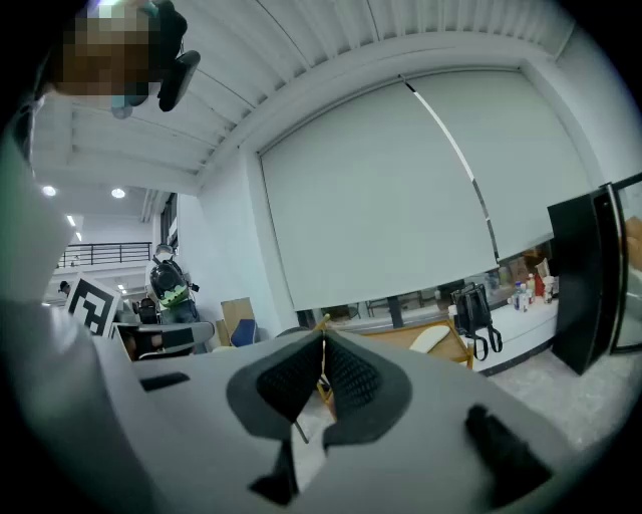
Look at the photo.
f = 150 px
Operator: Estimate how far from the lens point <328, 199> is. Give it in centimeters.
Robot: That's 125.2 cm.
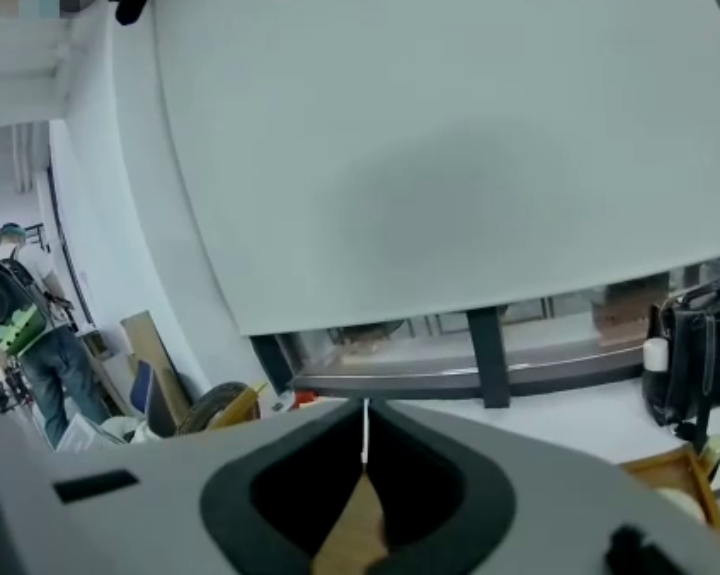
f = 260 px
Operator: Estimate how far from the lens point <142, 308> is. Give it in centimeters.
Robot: That's 102.1 cm.
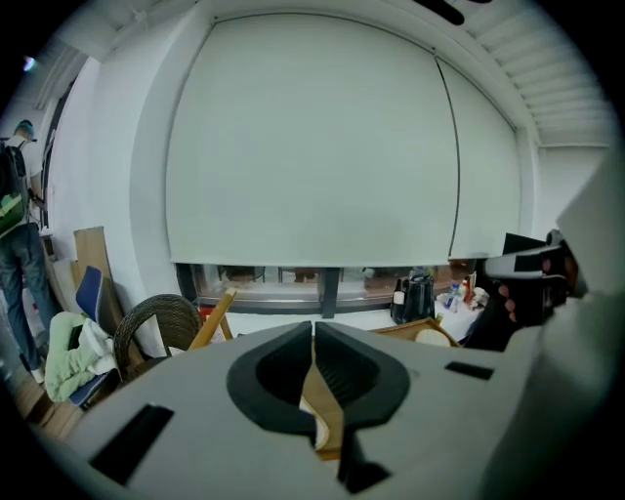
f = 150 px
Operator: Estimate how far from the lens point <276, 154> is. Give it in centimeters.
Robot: That's 58.8 cm.
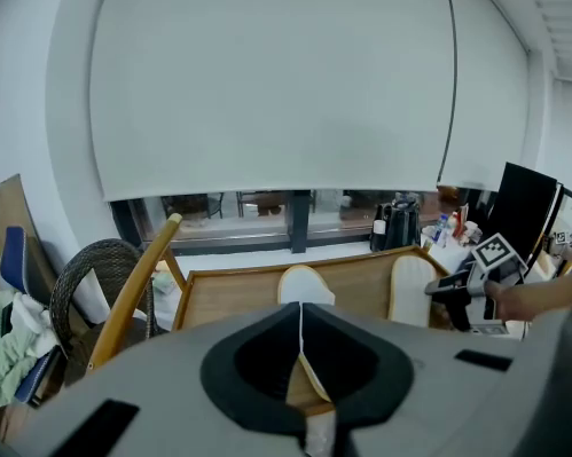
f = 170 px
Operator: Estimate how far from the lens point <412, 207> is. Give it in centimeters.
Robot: That's 78.5 cm.
